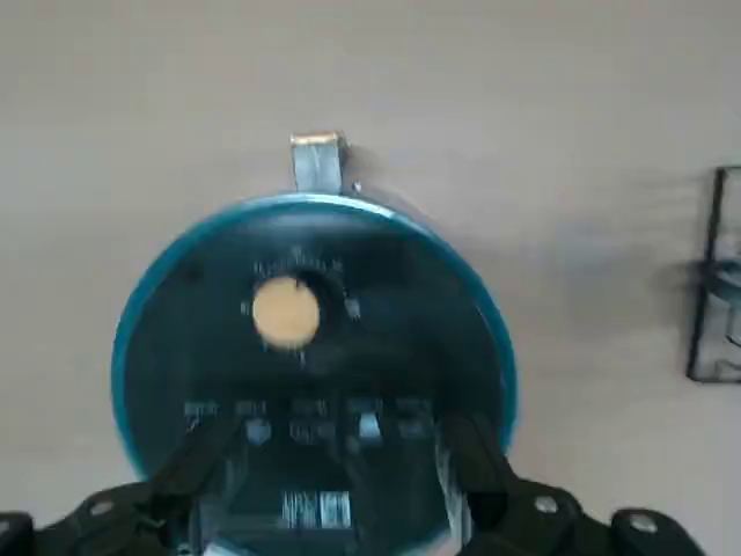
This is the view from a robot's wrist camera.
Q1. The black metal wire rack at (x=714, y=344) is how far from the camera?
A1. 47.5 centimeters

